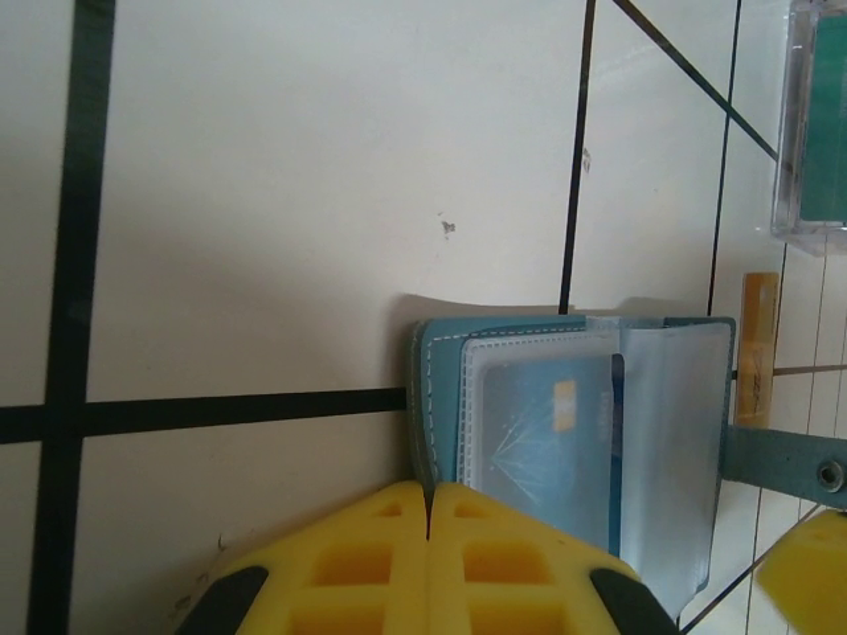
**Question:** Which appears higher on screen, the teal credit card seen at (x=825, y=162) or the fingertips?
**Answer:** the teal credit card seen at (x=825, y=162)

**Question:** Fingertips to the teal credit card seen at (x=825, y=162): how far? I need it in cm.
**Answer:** 25.4 cm

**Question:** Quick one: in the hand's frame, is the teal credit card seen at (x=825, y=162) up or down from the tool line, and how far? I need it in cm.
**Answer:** 3.2 cm up

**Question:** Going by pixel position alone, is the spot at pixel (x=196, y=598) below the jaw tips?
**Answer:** yes

